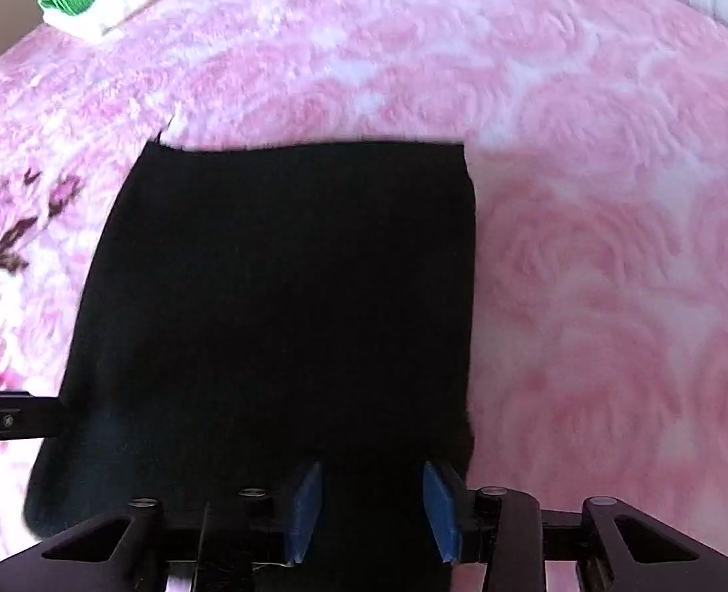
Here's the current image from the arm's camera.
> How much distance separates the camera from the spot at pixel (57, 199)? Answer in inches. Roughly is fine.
approximately 15 inches
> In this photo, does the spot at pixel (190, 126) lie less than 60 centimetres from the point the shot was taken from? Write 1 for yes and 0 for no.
1
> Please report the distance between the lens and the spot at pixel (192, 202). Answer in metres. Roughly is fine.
approximately 0.28 metres
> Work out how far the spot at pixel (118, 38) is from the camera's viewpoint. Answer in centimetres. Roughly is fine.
approximately 52 centimetres
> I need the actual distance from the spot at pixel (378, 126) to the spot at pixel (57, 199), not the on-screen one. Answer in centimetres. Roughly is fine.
approximately 28 centimetres
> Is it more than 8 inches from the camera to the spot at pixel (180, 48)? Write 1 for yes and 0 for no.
1
